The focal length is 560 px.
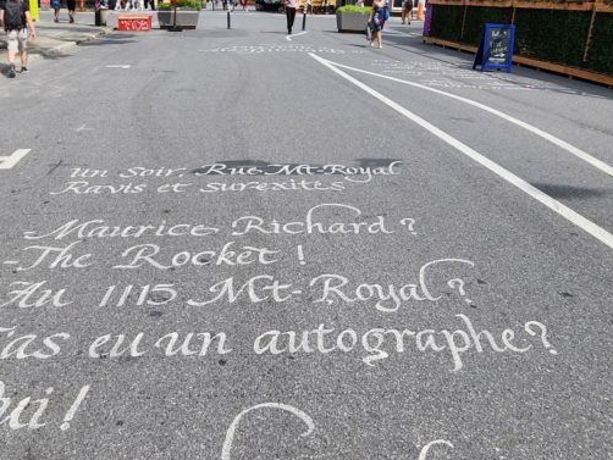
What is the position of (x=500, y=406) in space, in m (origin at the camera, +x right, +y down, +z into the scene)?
(0.79, 0.73, 2.72)

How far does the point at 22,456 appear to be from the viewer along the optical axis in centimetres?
215

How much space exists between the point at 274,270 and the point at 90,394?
1.45m

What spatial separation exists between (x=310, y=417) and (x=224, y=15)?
46110 millimetres

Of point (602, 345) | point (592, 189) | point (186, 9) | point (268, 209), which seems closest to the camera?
point (602, 345)

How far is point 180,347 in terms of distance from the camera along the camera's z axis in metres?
2.85

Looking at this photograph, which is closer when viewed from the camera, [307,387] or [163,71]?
[307,387]

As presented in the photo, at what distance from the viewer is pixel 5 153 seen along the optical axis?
18.2 ft

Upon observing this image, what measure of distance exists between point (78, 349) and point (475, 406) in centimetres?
184

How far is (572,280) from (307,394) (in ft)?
6.73

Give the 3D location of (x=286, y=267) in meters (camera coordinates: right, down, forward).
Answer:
(-0.16, 0.22, 3.68)

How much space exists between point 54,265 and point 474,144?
4.98 m

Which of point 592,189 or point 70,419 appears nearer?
point 70,419

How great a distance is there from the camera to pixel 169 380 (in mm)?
2630

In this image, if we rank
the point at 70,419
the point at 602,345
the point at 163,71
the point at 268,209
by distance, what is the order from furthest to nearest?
the point at 163,71
the point at 268,209
the point at 602,345
the point at 70,419

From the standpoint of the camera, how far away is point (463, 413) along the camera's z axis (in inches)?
105

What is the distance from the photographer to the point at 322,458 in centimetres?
234

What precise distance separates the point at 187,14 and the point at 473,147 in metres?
22.3

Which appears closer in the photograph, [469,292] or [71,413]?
[71,413]

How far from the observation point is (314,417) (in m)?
2.53

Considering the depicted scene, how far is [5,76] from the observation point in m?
10.6

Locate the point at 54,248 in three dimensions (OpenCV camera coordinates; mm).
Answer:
(-1730, 122, 3655)

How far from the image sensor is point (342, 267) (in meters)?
3.73
